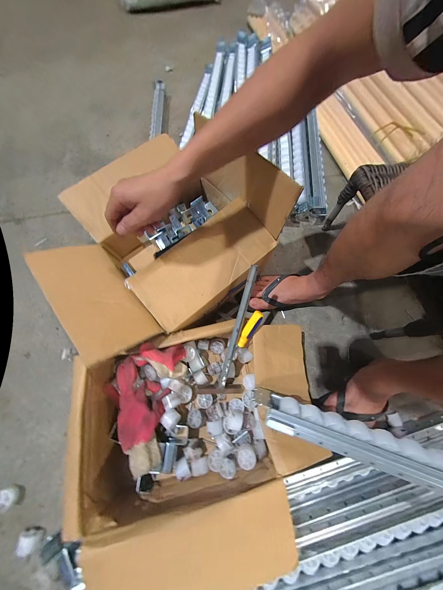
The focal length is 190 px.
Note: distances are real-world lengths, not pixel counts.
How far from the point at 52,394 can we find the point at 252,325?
1.680ft

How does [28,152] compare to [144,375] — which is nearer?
[144,375]

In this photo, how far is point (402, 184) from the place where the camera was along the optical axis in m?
0.18

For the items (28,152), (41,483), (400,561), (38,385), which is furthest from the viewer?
(28,152)

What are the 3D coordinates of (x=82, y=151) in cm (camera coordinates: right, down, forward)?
(-59.1, -61.2, 82.6)

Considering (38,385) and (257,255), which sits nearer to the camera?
(257,255)

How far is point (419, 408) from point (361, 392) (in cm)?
20.3

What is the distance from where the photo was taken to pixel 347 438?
305mm

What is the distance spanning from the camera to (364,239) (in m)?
0.25

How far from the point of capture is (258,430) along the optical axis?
1.387 ft

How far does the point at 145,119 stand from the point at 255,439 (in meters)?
1.42

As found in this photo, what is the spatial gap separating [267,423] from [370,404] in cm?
25.3

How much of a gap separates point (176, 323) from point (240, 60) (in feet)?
4.24

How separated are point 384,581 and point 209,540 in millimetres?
292

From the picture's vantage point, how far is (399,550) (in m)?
0.34

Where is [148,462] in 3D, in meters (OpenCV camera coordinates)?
(-0.136, 0.311, 0.359)

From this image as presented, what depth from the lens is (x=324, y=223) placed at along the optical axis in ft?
2.14

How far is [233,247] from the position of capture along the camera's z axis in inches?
16.94

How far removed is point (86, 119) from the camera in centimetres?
91.9

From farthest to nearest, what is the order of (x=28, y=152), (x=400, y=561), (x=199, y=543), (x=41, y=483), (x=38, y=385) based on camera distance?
(x=28, y=152) → (x=38, y=385) → (x=41, y=483) → (x=400, y=561) → (x=199, y=543)

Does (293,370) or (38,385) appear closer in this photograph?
(293,370)

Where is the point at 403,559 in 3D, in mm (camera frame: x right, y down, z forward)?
(306, 446, 327)

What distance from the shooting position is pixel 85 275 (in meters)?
0.39
